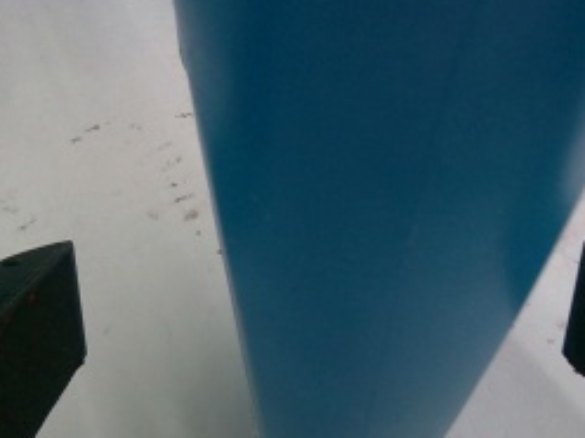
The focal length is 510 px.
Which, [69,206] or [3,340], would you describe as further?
[69,206]

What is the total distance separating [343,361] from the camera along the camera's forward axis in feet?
0.22

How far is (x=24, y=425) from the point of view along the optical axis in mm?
73

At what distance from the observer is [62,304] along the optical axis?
0.09 metres

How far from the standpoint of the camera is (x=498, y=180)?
0.04 metres

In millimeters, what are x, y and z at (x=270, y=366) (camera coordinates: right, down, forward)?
(-3, 22, 77)

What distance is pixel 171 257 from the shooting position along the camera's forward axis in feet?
0.65

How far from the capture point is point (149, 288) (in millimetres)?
189

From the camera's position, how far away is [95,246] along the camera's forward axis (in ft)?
0.66

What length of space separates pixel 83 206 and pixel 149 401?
93 mm

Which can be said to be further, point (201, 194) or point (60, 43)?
point (60, 43)

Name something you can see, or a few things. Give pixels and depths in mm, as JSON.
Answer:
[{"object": "upright blue plastic bottle", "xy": [390, 206], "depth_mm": 46}]

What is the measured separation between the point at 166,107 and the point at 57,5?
0.13 metres

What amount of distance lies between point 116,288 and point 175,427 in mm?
58

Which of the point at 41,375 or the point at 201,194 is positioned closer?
the point at 41,375

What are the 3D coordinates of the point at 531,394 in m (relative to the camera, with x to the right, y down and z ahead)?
(0.076, 0.056, 0.164)

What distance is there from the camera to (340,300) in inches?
2.25
